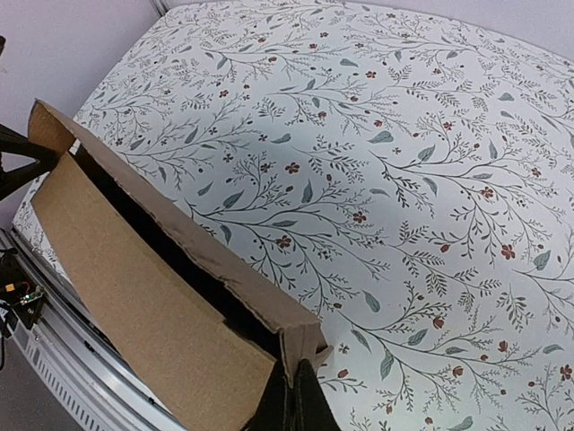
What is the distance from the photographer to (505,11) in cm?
37.7

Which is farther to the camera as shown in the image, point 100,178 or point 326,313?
point 326,313

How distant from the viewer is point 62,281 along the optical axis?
384mm

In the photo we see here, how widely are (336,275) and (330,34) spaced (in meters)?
0.42

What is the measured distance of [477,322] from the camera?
10.22 inches

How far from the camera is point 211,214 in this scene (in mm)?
375

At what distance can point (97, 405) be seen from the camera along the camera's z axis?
0.961 ft

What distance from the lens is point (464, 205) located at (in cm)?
31.3

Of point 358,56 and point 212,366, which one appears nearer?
point 212,366

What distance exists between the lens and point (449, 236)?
30.3cm

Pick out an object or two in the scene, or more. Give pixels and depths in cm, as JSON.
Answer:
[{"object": "paper box", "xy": [134, 269], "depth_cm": 15.6}]

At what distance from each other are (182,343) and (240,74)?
45.7cm

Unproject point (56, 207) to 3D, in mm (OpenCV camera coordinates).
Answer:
(-187, -5, 197)

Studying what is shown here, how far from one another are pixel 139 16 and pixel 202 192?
2.162 feet

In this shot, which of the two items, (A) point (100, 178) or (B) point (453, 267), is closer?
(A) point (100, 178)

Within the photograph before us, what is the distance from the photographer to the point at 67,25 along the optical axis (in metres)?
0.49

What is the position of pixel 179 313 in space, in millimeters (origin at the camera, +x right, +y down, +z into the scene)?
(-54, 50, 141)

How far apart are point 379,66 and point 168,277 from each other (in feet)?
1.42
